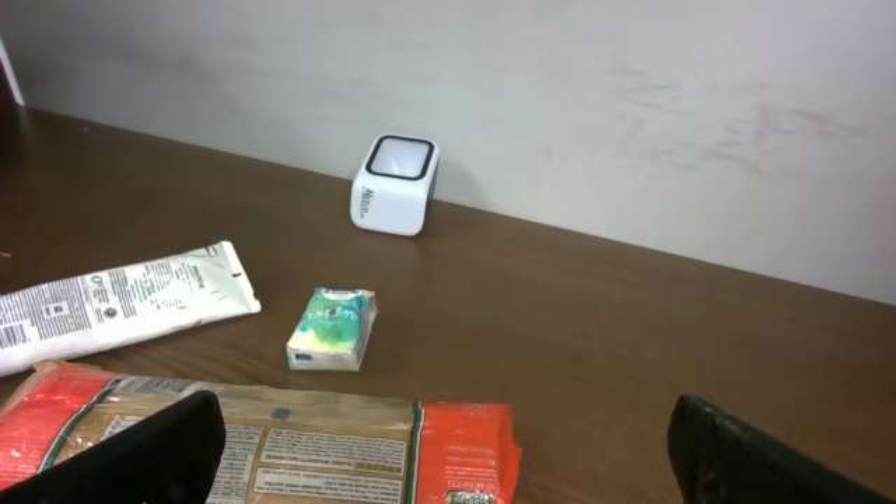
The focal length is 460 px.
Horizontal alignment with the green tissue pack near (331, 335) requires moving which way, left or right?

left

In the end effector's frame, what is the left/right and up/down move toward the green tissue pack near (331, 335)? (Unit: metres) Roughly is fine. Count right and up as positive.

[-0.08, -0.12]

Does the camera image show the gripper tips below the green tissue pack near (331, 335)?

yes

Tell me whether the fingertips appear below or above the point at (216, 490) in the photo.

above

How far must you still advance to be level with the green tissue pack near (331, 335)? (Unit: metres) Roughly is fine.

0.21

